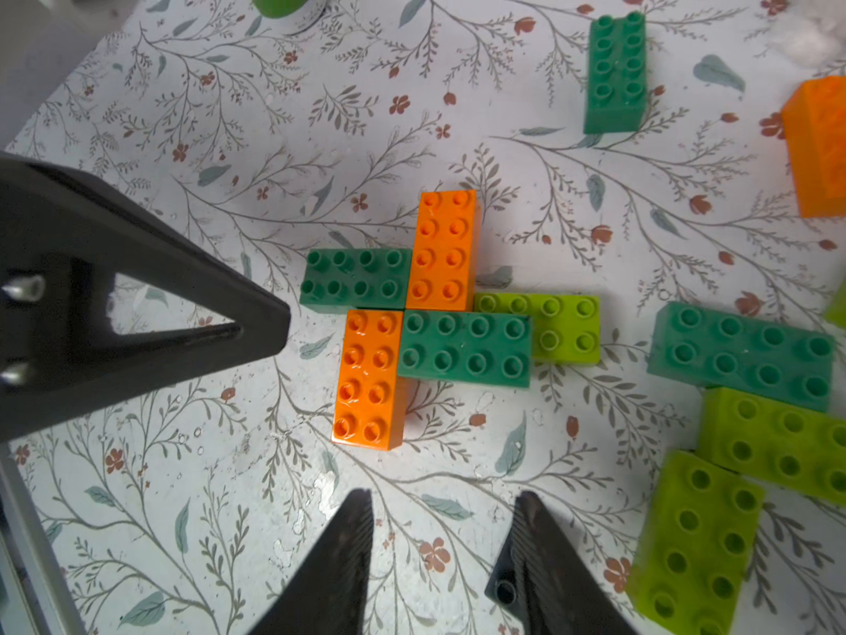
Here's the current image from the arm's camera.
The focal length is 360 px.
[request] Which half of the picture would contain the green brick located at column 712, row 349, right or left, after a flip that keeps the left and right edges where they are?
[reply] Right
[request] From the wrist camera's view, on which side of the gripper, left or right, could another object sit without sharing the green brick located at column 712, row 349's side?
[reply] Left
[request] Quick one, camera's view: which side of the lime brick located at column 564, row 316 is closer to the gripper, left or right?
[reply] Left
